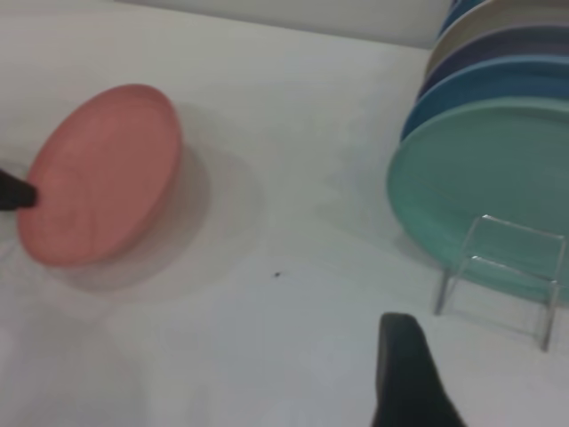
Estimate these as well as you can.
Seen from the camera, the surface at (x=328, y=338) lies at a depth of 47.3 centimetres.
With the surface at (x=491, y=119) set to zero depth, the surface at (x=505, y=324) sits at 10.0 centimetres.
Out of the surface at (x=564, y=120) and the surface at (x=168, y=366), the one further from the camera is the surface at (x=168, y=366).
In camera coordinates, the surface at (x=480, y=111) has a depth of 34.8 centimetres.
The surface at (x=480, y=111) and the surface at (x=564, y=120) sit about 4.9 centimetres from each other.
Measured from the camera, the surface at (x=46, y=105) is 72.5 centimetres away.
